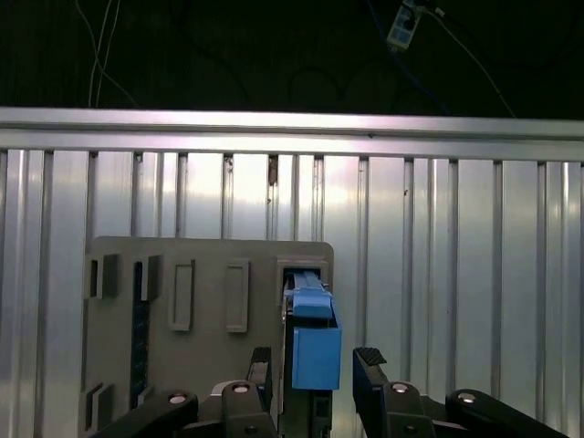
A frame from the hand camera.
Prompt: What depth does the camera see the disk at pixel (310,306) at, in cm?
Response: 15.3 centimeters.

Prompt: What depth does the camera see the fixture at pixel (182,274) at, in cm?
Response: 30.0 centimeters.

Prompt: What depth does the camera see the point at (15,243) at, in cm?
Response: 31.5 centimeters.

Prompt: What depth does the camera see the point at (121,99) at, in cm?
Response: 116.2 centimeters.

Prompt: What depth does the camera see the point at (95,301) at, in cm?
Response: 30.8 centimeters.

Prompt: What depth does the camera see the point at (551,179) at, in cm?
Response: 32.1 centimeters.

